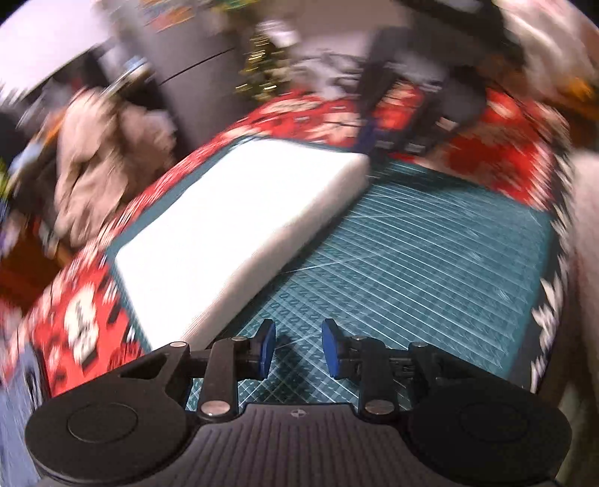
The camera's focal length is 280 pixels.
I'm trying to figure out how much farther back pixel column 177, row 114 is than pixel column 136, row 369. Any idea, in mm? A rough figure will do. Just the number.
1215
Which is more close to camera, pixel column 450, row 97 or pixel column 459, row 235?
pixel column 450, row 97
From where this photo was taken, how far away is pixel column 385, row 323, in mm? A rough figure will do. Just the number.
163
